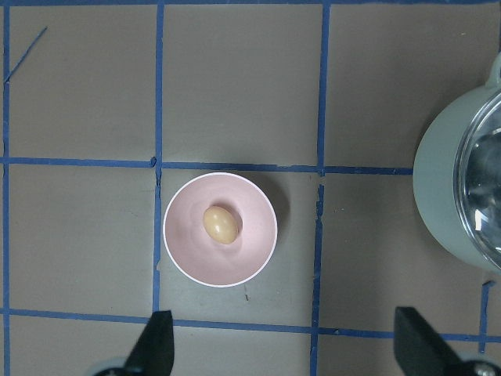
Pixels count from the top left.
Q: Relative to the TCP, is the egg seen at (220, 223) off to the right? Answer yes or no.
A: no
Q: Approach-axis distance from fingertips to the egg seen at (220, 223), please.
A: 33.9cm
